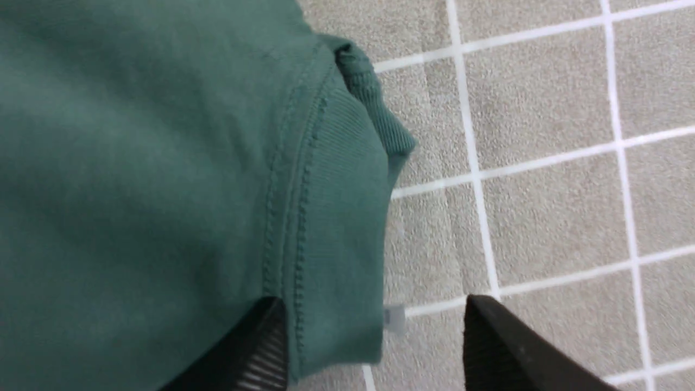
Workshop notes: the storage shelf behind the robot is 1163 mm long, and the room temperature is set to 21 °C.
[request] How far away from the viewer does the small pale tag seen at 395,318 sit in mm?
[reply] That's 165 mm.
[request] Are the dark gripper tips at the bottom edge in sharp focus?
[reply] No, the dark tips at the bottom edge look blurry.
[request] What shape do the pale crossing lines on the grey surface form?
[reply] They form roughly square or rectangular cells in a grid.
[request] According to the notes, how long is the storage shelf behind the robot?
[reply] The storage shelf is 1163 mm long.
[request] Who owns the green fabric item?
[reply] Can't tell from the photo.
